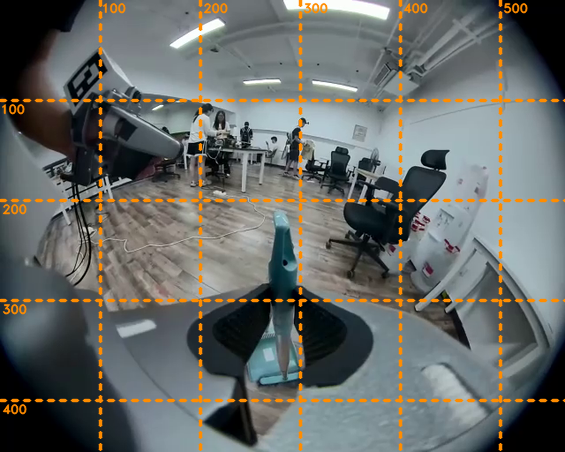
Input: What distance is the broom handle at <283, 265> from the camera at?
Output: Around 0.10 m
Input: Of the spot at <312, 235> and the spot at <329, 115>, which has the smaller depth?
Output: The spot at <312, 235>
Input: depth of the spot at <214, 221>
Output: Around 1.42 m
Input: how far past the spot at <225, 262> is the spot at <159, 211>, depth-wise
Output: Around 0.42 m
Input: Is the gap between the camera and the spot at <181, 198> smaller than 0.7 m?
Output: No
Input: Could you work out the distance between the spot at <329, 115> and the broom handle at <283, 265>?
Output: Around 5.54 m
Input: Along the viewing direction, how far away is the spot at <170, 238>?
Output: Around 1.05 m
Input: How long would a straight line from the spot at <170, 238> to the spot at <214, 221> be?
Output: Around 0.50 m
